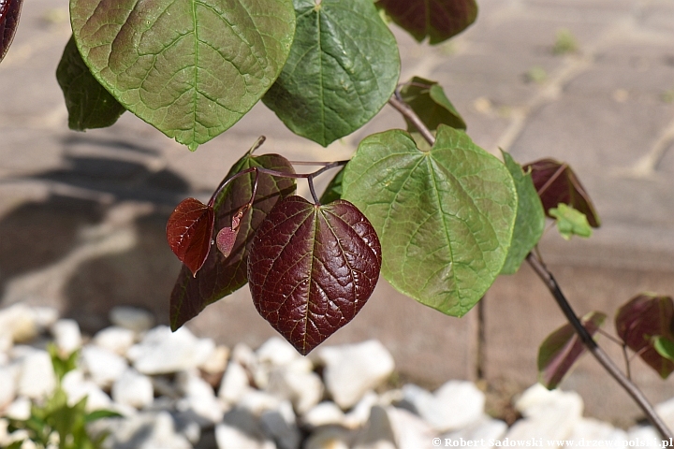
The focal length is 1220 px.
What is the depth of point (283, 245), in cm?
47.1
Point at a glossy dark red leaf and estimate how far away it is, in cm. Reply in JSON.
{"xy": [225, 210], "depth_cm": 51.6}
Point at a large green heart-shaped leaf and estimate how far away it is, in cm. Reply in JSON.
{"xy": [435, 214], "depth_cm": 50.4}
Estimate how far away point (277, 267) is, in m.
0.472
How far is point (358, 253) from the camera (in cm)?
47.0
